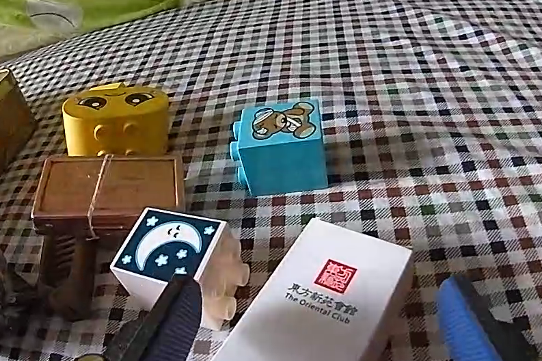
Does the blue brick located at (277, 148) surpass 23 mm in width?
yes
Which object, the checked cloth located at (527, 130) or the blue brick located at (277, 148), has more distance to the camera?
checked cloth
